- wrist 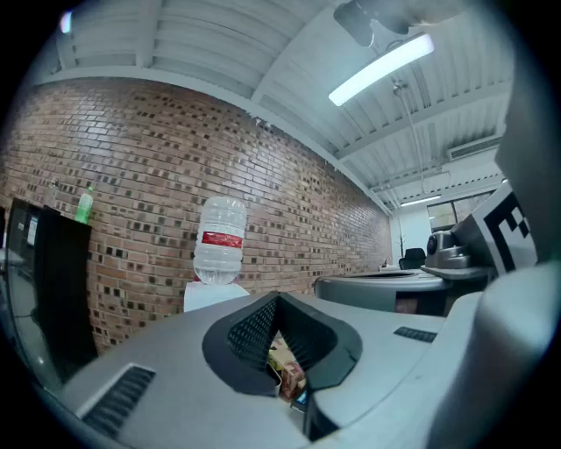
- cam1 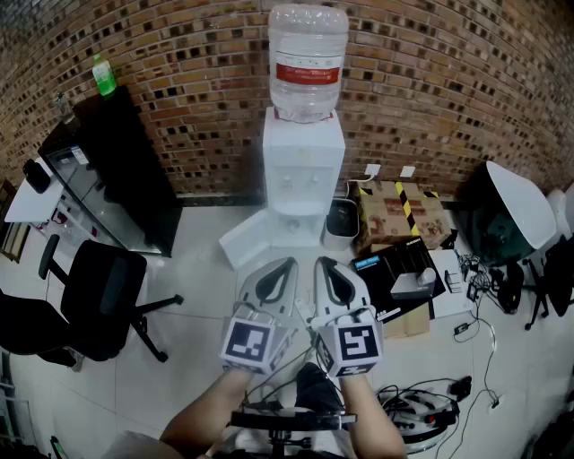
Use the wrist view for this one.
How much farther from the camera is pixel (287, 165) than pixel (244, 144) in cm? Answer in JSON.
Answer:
{"value_cm": 25}
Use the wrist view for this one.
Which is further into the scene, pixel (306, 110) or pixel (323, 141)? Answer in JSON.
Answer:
{"value": "pixel (323, 141)"}
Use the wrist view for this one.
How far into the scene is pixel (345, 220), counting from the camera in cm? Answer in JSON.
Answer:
{"value_cm": 184}
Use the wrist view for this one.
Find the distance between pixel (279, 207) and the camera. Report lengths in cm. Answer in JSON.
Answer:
{"value_cm": 120}
